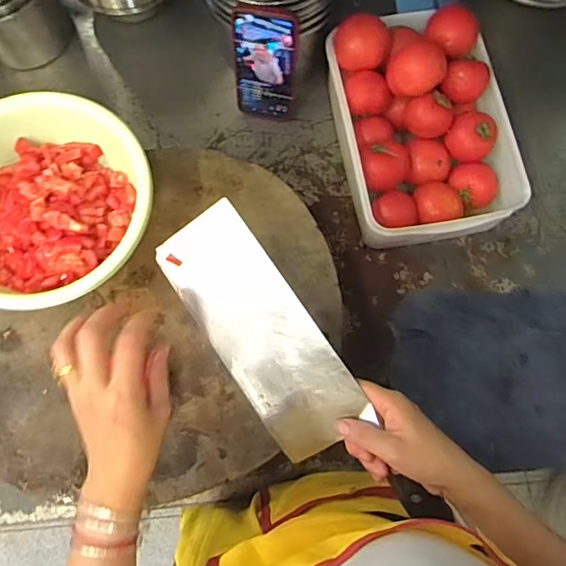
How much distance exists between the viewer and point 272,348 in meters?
0.441

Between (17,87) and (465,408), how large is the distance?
76.1cm

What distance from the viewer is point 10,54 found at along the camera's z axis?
71.0 cm

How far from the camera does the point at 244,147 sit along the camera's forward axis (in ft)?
2.287

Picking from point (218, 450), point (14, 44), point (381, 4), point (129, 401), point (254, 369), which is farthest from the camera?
point (381, 4)

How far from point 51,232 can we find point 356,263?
1.193ft

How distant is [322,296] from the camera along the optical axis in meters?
0.552

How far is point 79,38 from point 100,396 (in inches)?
24.51

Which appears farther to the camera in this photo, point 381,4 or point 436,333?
point 381,4

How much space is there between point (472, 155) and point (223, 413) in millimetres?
431

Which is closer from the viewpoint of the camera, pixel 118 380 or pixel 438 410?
pixel 118 380

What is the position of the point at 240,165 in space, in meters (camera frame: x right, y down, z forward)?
(-0.051, -0.141, 0.599)

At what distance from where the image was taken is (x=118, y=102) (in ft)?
2.346

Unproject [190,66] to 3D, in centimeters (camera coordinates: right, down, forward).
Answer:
(-13.6, -31.9, 73.7)

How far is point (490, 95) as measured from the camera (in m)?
0.620

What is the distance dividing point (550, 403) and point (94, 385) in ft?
1.720

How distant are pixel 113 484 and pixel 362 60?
20.98 inches

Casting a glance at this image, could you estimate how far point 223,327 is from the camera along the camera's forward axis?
1.465ft

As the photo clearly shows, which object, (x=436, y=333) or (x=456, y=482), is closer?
(x=456, y=482)

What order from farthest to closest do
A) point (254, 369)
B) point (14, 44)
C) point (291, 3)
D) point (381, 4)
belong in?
point (381, 4) > point (14, 44) > point (291, 3) > point (254, 369)

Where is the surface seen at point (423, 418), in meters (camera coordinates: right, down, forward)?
(0.118, 0.113, 0.418)

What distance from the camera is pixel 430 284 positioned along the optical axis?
2.114 feet

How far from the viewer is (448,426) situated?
1.986 feet
